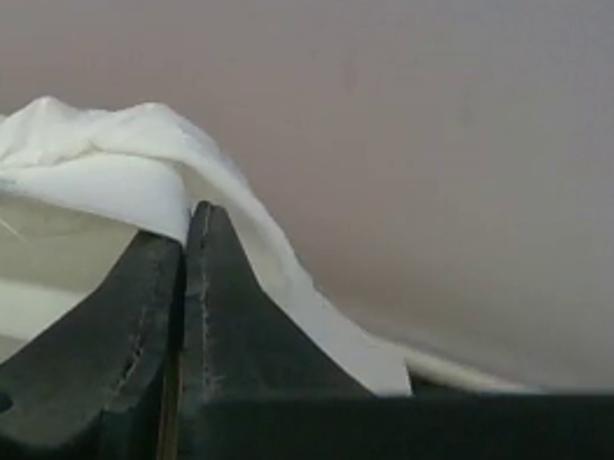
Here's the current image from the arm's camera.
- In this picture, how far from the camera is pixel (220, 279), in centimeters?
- 11.1 cm.
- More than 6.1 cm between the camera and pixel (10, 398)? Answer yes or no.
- Yes.
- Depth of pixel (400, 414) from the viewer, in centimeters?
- 3.5 cm.
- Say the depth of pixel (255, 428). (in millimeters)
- 34 mm.
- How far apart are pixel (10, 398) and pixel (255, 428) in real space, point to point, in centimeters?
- 4.8 cm.
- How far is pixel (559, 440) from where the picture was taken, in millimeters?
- 35 mm.
